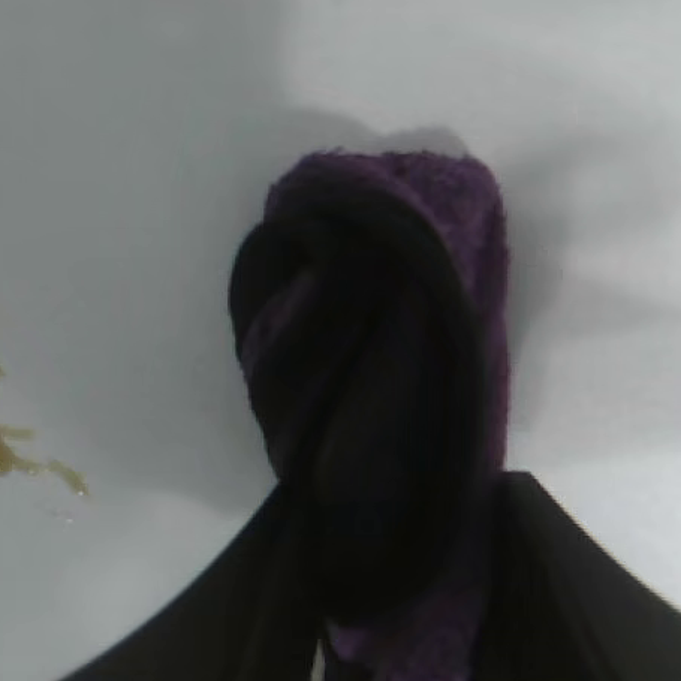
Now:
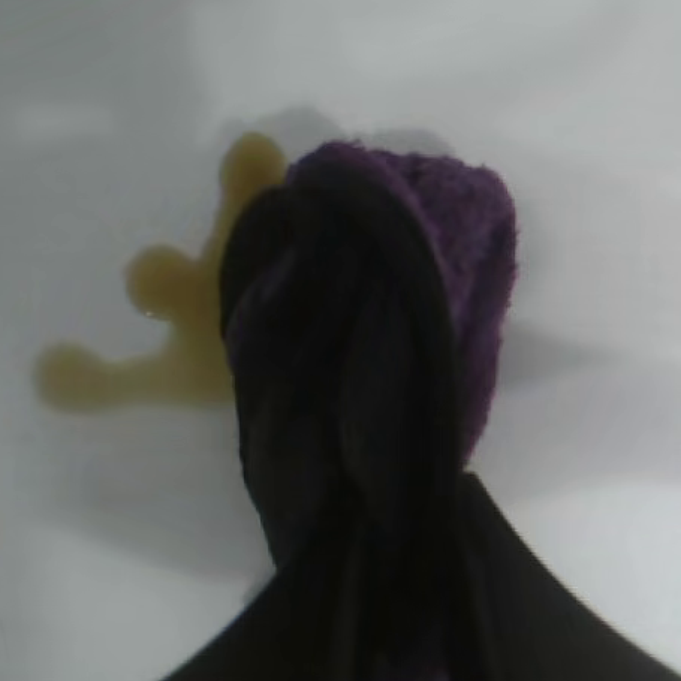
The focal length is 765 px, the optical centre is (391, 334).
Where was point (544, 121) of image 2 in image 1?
out of view
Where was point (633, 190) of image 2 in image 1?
[320, 22]
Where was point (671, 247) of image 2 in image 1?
[365, 82]
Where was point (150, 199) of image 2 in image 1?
out of view
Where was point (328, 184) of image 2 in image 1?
moved
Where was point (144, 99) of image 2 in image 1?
out of view
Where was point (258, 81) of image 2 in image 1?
out of view
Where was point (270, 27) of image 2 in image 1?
out of view
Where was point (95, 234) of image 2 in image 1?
out of view
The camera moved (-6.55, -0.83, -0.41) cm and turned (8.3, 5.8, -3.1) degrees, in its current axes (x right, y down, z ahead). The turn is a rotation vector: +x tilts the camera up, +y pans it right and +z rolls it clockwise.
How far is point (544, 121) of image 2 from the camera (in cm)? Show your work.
Match in image 1: out of view, so can't triangulate
Depth by eye: about 13.7 cm
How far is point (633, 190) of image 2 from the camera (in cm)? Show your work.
Match in image 1: (320, 22)
Lens distortion: small
With the camera's turn undone = (320, 22) rotated by (-8.3, -5.8, 3.1) degrees = (260, 136)
Parallax in x = 260 - 633 = -373 px
Pixels from centre = 260 - 391 = -131 px
Depth = (focal length * move right - pixels from centre * move ahead) / parallax = (765 * (-6.55) - (-131) * (-0.41)) / (-373) = (-5010.75 - 53.71) / (-373) = -5064.46 / (-373) = 13.6 cm
